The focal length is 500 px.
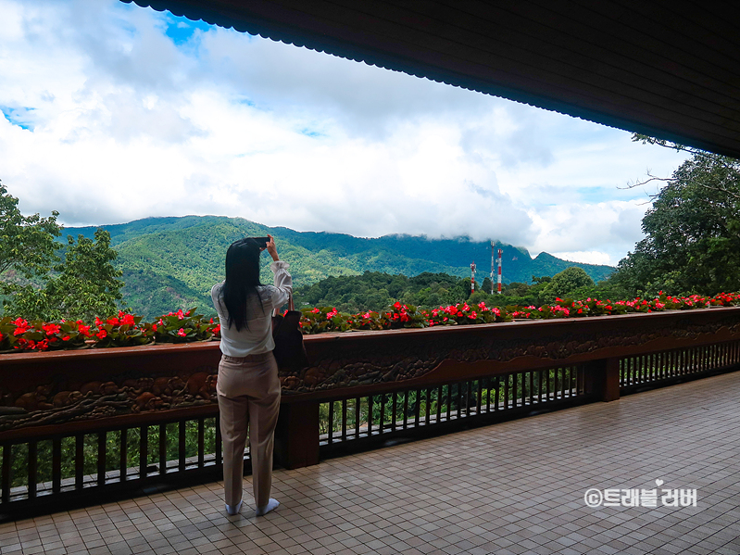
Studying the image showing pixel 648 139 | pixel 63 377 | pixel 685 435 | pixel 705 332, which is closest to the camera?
pixel 63 377

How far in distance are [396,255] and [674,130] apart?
15222mm

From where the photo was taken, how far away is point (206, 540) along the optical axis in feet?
8.13

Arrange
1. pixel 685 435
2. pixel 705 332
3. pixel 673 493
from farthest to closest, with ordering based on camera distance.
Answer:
pixel 705 332 → pixel 685 435 → pixel 673 493

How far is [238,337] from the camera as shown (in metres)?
2.66

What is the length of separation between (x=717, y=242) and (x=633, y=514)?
643 inches

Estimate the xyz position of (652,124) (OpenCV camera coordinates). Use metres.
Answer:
(2.43, -1.32, 4.35)

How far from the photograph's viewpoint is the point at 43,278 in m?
13.5

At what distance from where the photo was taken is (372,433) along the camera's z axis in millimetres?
4009

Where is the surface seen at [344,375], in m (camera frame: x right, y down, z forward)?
(-0.18, 0.70, 3.57)

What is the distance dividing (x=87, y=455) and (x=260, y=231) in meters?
8.91

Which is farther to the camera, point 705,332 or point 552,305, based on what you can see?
point 705,332

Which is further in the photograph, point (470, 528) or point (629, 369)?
point (629, 369)

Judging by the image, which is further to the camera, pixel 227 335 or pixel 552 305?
pixel 552 305

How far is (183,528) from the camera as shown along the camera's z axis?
2.60 m

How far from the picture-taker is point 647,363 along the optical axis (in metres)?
6.45

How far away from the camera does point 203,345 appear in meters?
3.02

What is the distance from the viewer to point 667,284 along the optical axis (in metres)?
17.2

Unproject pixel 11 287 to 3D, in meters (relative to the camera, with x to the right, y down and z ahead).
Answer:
(-9.37, 0.27, 12.84)

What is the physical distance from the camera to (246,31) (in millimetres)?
2637

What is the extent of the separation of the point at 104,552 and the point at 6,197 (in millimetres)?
14501

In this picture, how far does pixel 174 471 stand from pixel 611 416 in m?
4.04

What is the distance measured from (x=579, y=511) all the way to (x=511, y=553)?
68 cm
